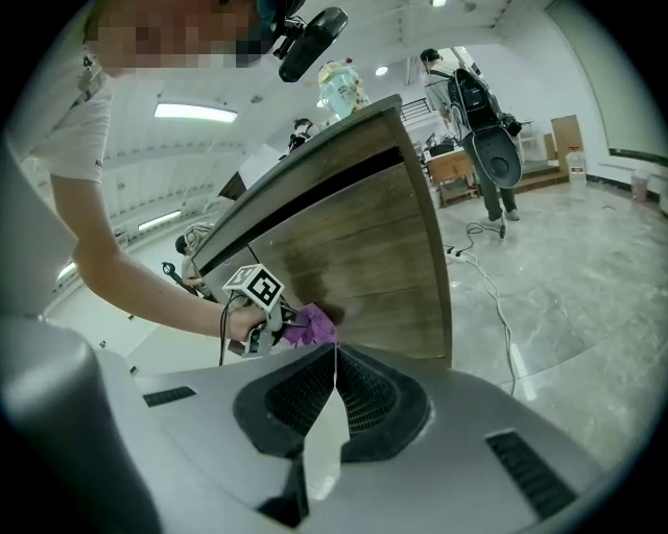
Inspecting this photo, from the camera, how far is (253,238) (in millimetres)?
340

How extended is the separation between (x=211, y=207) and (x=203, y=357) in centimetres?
502.2

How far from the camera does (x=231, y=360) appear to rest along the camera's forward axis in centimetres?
110.9

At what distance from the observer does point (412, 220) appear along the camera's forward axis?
0.711 feet

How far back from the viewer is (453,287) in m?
0.768

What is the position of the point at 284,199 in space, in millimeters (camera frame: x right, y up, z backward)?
(-89, 120, -263)

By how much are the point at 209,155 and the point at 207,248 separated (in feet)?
11.411

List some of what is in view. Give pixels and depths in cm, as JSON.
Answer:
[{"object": "cloth", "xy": [312, 326], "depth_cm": 36.8}, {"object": "cabinet", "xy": [365, 251], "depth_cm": 26.7}]

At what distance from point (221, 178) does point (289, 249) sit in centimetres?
482.6

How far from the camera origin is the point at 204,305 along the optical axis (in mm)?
219

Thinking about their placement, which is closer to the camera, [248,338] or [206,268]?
[248,338]

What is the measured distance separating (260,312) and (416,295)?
28.8 cm

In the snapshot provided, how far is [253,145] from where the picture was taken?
2.764 meters

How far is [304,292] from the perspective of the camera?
36.7cm

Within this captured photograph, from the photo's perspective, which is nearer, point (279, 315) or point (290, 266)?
point (279, 315)

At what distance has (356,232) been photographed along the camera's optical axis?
0.255m

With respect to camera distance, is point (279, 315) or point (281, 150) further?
point (281, 150)

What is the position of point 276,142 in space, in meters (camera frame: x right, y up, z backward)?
(-1.309, 2.817, -2.912)
